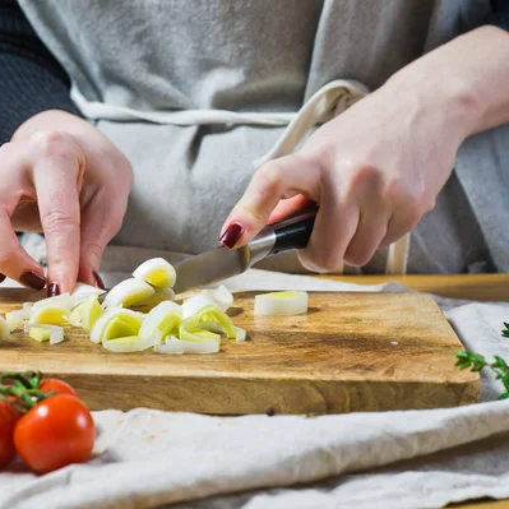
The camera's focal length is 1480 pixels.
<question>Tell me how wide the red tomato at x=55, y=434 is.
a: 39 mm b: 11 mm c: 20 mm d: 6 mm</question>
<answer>a</answer>
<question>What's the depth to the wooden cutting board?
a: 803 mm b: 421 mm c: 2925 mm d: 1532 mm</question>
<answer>a</answer>
